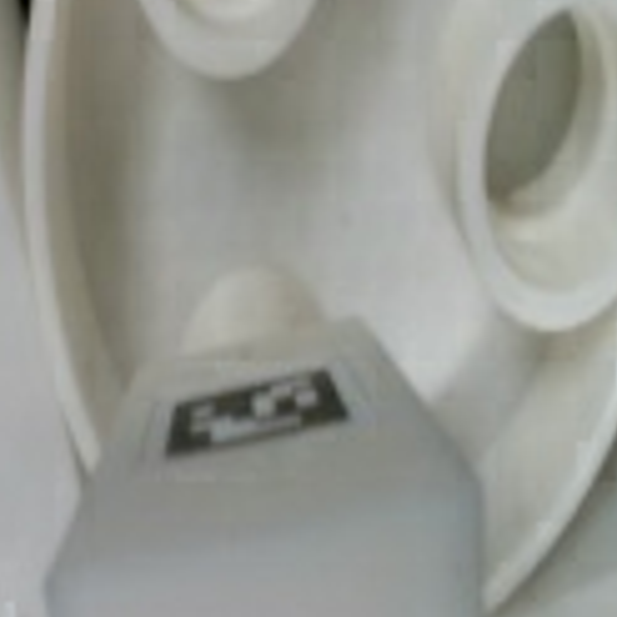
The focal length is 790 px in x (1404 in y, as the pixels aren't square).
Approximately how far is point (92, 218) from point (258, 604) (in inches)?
3.39

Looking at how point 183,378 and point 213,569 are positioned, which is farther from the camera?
point 183,378

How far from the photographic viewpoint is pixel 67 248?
13.4 centimetres

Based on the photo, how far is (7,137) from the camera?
126mm

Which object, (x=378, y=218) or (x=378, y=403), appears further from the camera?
(x=378, y=218)

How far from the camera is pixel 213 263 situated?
0.15 metres

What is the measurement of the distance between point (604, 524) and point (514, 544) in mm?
21

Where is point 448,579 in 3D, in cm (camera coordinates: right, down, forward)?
(1.2, 1.3, 6.8)

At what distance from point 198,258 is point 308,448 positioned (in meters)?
0.07

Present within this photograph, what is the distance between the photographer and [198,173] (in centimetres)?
14.6

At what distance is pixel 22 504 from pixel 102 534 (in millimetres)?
68

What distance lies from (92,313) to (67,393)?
0.046ft

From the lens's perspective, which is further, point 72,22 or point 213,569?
point 72,22

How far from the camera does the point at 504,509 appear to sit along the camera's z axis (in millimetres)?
150

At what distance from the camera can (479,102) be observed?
0.416 ft

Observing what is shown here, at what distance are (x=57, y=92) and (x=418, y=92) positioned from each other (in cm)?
6.4

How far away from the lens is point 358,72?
146mm

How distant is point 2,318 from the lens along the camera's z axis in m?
0.13

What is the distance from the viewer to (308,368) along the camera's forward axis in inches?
4.28

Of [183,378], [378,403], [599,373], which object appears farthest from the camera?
[599,373]

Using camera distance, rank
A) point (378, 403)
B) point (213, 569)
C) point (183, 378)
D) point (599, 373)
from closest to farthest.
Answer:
point (213, 569), point (378, 403), point (183, 378), point (599, 373)

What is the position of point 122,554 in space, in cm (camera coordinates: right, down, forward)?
(-1.6, 1.2, 6.7)

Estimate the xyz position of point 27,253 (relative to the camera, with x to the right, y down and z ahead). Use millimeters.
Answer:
(-46, -5, 125)
